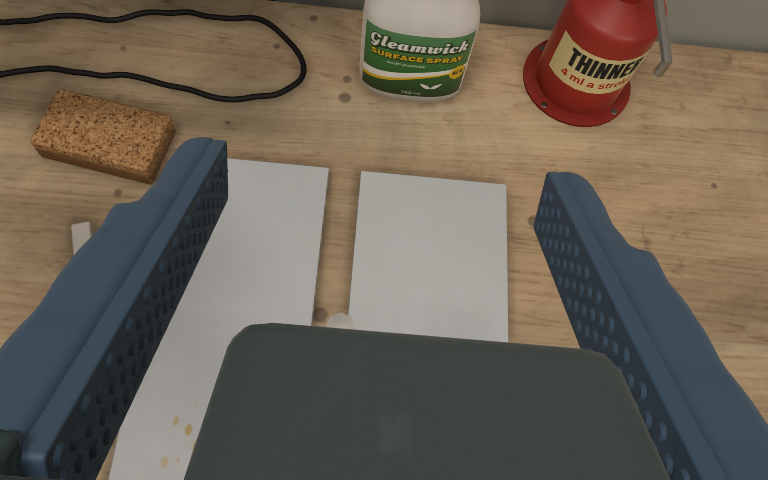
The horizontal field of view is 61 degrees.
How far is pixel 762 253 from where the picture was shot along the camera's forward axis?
2.046 feet

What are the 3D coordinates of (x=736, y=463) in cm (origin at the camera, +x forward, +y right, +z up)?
(8.5, 4.6, -2.9)

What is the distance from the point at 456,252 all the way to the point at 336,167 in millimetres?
144

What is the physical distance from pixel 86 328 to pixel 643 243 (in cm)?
59.9

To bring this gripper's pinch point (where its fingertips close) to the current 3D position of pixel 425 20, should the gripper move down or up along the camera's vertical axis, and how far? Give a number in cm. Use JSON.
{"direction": "up", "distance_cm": 17.5}

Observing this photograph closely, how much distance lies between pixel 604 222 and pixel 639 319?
0.116ft

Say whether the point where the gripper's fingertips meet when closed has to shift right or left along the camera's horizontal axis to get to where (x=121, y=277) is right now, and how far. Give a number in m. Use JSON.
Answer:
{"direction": "left", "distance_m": 0.044}

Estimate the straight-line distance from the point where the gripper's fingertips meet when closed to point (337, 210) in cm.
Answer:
44.2

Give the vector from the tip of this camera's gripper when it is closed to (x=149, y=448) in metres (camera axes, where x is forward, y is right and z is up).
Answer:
(0.332, -0.182, -0.176)

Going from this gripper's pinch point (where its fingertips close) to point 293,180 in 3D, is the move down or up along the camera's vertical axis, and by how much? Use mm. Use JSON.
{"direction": "up", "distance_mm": 41}

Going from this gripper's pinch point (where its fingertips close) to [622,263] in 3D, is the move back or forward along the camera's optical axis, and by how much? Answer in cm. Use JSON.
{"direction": "back", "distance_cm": 4.1}

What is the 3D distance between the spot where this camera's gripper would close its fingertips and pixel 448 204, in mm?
440

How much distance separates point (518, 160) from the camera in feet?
2.113

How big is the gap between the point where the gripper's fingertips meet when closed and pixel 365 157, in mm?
469

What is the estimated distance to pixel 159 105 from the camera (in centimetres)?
63.7

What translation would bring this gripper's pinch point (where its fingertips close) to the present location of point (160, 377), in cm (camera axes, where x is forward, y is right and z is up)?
(35.4, -18.1, -12.6)

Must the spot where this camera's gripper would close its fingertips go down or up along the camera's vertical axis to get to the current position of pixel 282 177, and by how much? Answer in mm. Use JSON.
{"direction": "up", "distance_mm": 44}

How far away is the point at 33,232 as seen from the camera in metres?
0.576

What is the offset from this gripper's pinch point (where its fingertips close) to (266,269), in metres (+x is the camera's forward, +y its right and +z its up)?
(0.397, -0.103, -0.040)

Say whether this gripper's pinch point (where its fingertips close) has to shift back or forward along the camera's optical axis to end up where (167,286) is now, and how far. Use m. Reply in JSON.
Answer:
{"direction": "back", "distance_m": 0.050}
